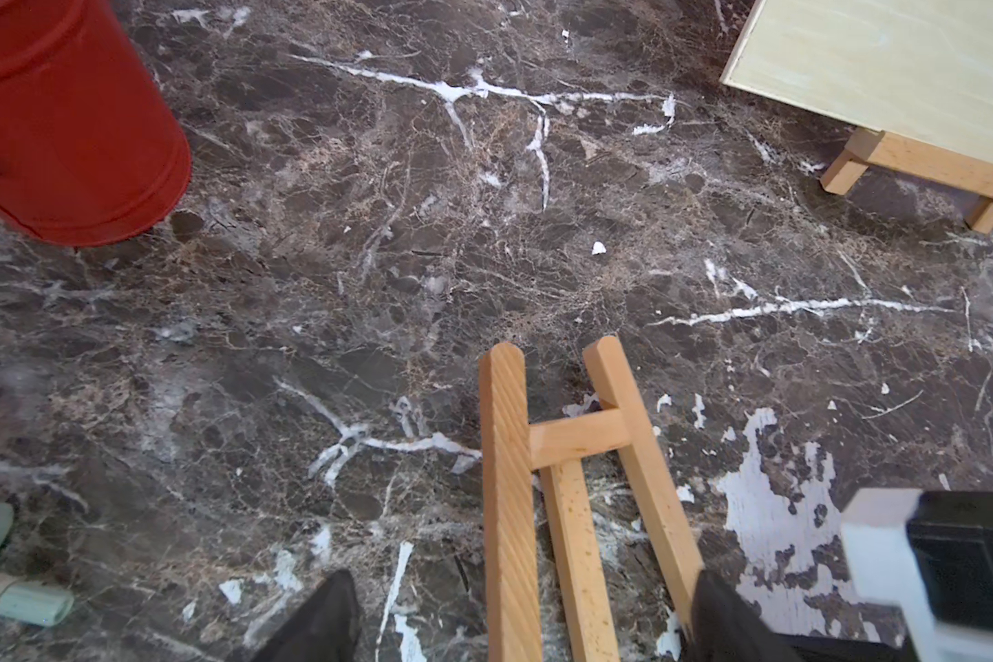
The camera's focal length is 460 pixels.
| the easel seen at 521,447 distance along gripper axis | 106 millimeters. |
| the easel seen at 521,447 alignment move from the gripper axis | 1 millimeter to the left / 55 millimeters down. |
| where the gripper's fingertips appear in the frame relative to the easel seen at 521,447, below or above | Below. |
